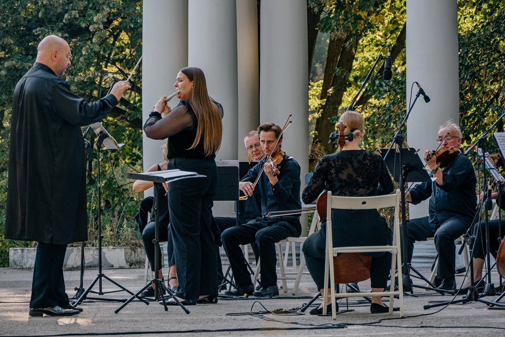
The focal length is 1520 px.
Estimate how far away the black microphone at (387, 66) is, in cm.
1621.9
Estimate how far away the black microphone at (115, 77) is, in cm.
1229.7
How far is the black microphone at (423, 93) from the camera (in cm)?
1533.6
